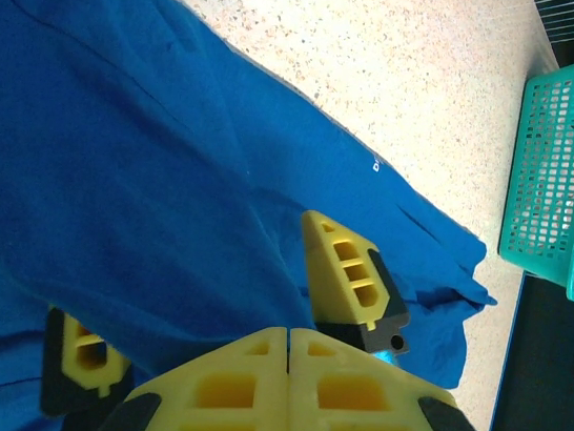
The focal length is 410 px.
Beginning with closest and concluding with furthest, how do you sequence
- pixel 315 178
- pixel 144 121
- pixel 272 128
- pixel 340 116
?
pixel 144 121 → pixel 272 128 → pixel 315 178 → pixel 340 116

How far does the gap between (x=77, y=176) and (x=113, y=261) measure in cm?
3.7

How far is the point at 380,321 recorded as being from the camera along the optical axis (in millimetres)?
176

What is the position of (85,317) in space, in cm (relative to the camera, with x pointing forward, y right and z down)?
(14.9, -7.3, 3.7)

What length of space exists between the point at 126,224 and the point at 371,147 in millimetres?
244

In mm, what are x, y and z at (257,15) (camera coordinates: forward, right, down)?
(248, -19, -124)

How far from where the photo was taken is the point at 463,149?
49.2 cm

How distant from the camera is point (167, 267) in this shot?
0.164 metres

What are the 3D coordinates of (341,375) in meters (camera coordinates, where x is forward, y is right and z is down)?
(0.072, 0.009, 0.028)

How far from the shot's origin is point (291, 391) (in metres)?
0.066

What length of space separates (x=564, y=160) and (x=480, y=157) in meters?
0.128

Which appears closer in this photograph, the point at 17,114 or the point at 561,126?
the point at 17,114

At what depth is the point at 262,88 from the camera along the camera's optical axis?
9.51 inches

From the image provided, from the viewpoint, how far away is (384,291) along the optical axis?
0.184m

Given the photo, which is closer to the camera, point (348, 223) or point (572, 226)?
point (348, 223)

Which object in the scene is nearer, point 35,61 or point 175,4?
point 35,61

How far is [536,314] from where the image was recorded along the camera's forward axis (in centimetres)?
76.9

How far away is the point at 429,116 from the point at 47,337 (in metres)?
0.389

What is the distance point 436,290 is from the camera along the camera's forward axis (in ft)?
1.465

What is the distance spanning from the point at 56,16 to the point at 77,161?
0.058 meters

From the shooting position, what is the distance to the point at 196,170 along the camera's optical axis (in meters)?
0.191

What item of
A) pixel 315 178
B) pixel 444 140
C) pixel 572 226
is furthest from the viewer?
pixel 572 226

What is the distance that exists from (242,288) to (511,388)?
790 mm
